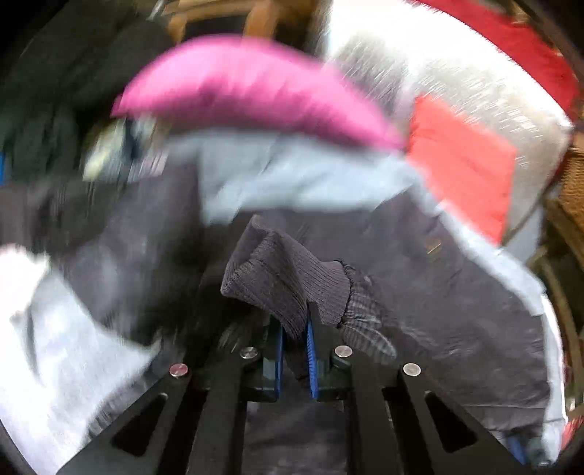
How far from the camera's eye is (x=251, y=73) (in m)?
0.20

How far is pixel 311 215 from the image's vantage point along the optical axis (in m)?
0.27

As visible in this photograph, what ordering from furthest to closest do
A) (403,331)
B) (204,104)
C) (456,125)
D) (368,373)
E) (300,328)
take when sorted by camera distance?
1. (456,125)
2. (204,104)
3. (403,331)
4. (300,328)
5. (368,373)

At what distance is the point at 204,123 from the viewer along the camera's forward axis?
28.3 cm

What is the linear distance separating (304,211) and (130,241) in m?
0.20

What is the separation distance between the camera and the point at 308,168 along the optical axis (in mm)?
302

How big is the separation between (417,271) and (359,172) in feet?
0.55

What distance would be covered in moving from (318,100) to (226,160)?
6.15 inches

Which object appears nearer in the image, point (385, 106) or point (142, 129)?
point (142, 129)

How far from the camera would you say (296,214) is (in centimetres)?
26.0

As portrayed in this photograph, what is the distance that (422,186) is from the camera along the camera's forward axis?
36.2 cm

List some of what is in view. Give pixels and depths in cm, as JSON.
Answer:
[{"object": "jacket", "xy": [456, 292], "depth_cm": 22.7}]

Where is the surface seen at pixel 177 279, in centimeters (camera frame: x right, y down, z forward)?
(-7.5, 1.9, 13.4)

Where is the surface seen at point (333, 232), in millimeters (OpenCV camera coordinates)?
(48, -21, 252)

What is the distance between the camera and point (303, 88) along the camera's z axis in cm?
22.8

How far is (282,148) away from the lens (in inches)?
11.90

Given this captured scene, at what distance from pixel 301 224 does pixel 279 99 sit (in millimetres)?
159

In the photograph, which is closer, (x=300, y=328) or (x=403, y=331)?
(x=300, y=328)
